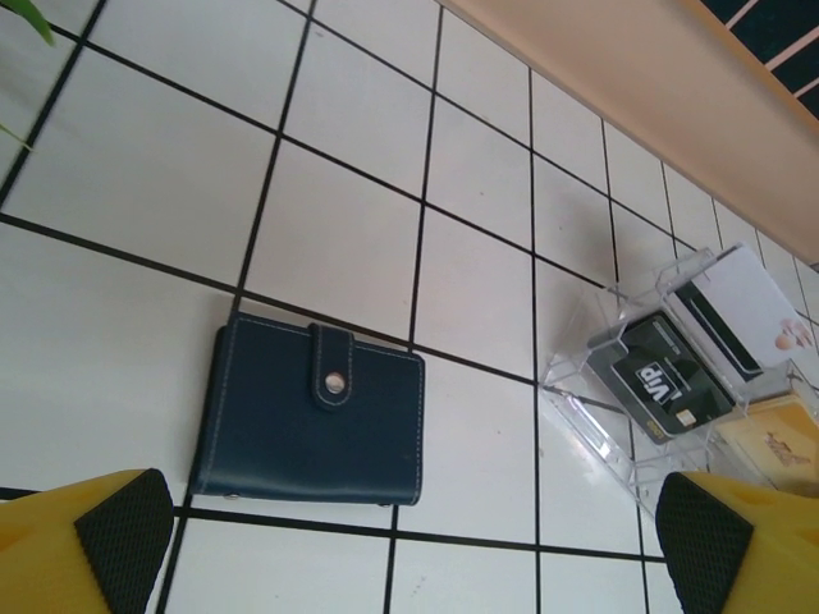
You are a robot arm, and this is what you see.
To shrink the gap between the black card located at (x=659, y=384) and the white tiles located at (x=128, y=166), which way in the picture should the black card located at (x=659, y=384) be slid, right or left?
left
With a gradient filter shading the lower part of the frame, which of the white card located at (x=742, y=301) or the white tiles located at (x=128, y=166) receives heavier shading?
the white card
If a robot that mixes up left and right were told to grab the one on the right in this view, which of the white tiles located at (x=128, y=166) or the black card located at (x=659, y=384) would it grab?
the white tiles
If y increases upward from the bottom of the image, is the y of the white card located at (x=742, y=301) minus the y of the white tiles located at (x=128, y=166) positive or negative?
negative
